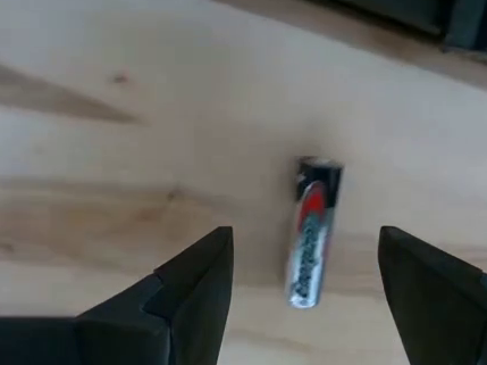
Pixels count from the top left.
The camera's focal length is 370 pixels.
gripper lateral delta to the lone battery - Right by 0.002 metres.
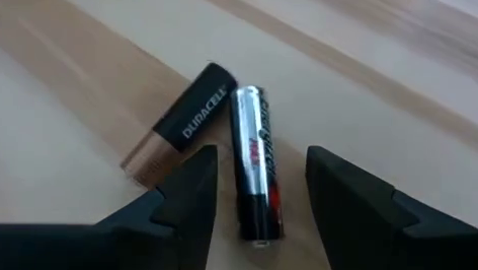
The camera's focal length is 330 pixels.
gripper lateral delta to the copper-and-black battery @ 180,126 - Left by 0.027 metres.
